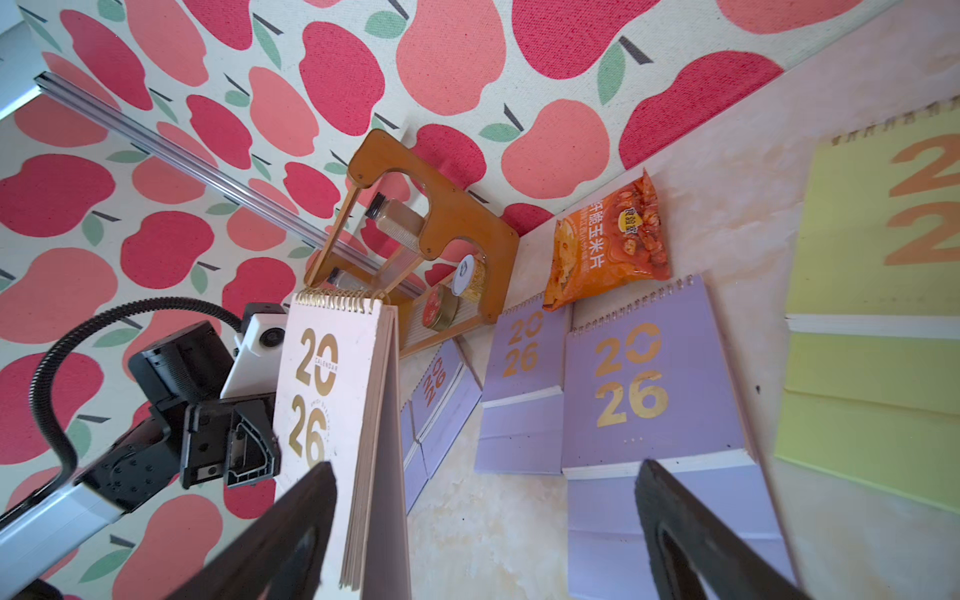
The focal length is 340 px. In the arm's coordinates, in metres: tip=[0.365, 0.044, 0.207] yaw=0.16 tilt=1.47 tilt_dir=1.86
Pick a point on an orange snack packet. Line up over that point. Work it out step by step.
Orange snack packet: pixel (608, 243)
Spot straight below the gripper: below the picture
Error right in the picture: about 0.024 m
Error up in the picture: about 0.269 m
Picture right, in the arm's axes = (cos(yaw), sin(yaw)) = (cos(0.16), sin(0.16)) = (0.987, 0.159)
Picture up, in the arm's axes = (-sin(yaw), cos(yaw)) = (-0.159, 0.987)
Move = error right * picture right + error up * picture up = 0.024 * (0.987, 0.159) + 0.269 * (-0.159, 0.987) = (-0.019, 0.269) m
Target = tip + move = (0.365, 0.044) + (-0.019, 0.269) = (0.346, 0.313) m
Length of the move = sqrt((-0.019)^2 + 0.269^2) = 0.270 m
Lined up before the move (within 0.02 m)? 0.270 >= 0.02, so no
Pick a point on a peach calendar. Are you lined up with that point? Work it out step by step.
Peach calendar: pixel (333, 383)
Spot straight below the gripper: below the picture
Error right in the picture: about -0.102 m
Error up in the picture: about 0.082 m
Picture right, in the arm's axes = (cos(yaw), sin(yaw)) = (cos(0.16), sin(0.16)) = (0.987, 0.159)
Picture up, in the arm's axes = (-sin(yaw), cos(yaw)) = (-0.159, 0.987)
Move = error right * picture right + error up * picture up = -0.102 * (0.987, 0.159) + 0.082 * (-0.159, 0.987) = (-0.114, 0.065) m
Target = tip + move = (0.365, 0.044) + (-0.114, 0.065) = (0.251, 0.109) m
Length of the move = sqrt((-0.114)^2 + 0.065^2) = 0.131 m
Lined up (within 0.02 m)? 0.131 >= 0.02, so no
